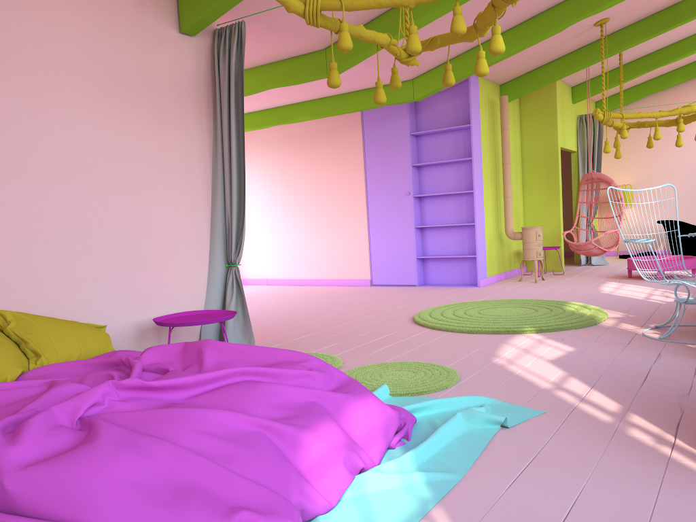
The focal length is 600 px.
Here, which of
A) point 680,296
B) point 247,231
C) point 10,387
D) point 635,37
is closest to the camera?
point 10,387

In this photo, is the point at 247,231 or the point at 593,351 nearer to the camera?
the point at 593,351

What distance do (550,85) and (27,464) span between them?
9.97 metres

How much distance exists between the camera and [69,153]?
405cm

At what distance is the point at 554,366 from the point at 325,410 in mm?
2133

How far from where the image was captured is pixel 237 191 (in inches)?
200

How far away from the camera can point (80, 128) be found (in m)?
4.12

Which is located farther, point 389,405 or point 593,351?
point 593,351

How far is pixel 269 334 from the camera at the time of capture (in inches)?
235

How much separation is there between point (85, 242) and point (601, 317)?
14.6 feet

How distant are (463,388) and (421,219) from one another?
5919 mm

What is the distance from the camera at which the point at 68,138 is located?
405 cm

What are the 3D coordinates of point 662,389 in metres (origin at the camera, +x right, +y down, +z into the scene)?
(1.80, 0.70, 3.46)

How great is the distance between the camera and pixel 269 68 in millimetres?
6929

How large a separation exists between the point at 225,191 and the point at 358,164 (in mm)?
4885

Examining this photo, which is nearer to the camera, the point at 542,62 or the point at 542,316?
the point at 542,316

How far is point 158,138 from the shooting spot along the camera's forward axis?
4665 mm

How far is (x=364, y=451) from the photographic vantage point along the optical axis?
2520 millimetres

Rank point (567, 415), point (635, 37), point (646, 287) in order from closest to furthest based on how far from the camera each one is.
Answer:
point (567, 415)
point (646, 287)
point (635, 37)

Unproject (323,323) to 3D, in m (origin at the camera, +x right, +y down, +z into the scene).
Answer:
(-0.26, 0.59, 6.46)

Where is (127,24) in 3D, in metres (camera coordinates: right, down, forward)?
(-1.62, -1.79, 4.44)

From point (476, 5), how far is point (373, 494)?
5.70 meters

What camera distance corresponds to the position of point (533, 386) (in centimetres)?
368
